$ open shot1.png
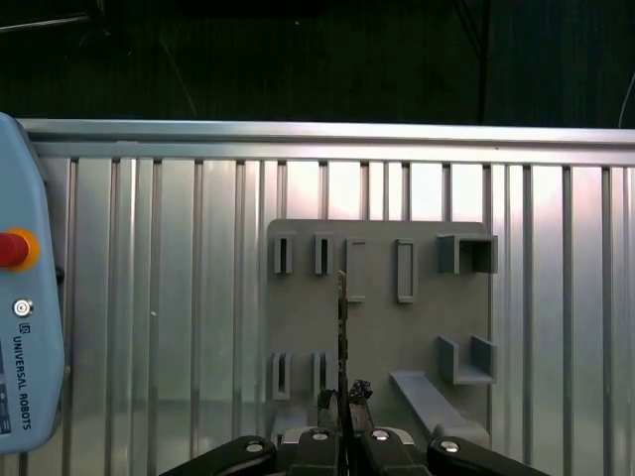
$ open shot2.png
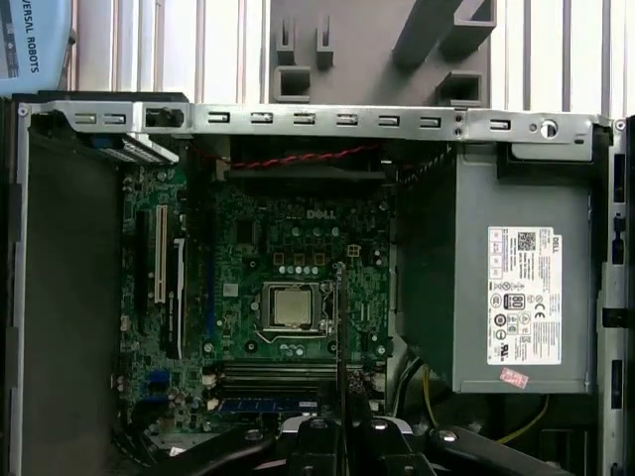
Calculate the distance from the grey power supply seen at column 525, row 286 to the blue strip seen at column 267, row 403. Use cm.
23.2 cm.
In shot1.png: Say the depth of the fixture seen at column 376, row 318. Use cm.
36.5 cm.
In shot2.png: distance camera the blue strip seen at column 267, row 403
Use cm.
34.2 cm.
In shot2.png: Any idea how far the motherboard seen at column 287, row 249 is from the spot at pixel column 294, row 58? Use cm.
17.5 cm.
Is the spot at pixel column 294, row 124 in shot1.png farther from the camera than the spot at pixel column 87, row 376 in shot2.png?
Yes.
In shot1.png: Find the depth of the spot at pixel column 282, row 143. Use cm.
37.6 cm.
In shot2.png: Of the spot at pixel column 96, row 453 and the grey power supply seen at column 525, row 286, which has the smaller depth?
The grey power supply seen at column 525, row 286.
